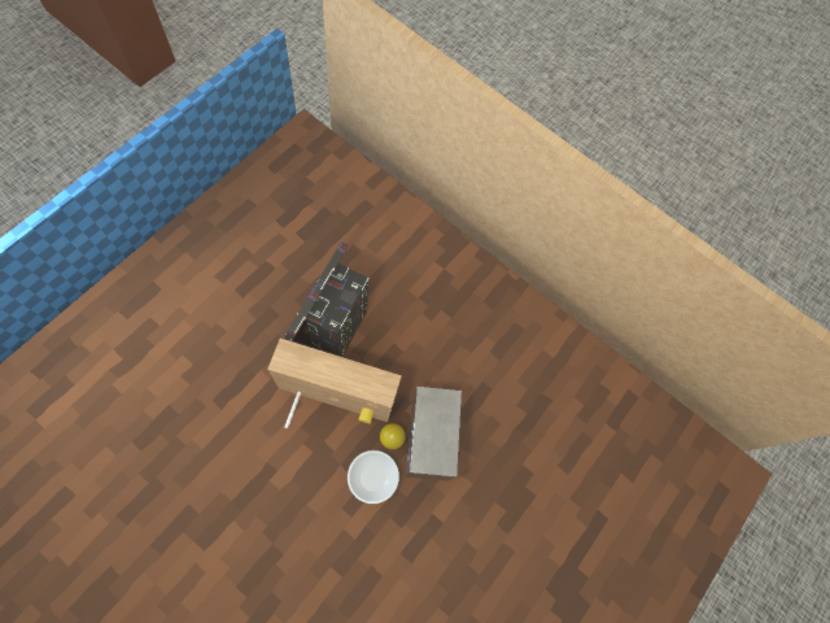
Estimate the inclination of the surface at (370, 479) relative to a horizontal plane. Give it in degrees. Around 0°.
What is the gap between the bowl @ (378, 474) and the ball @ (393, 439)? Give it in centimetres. Around 1.2 cm.
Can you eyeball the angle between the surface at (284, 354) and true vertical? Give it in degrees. Around 90°.
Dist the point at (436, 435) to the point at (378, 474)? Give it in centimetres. Around 13.4 cm.
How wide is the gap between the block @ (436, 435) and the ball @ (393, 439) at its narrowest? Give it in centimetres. Around 0.7 cm.
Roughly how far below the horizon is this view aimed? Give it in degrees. Around 69°.
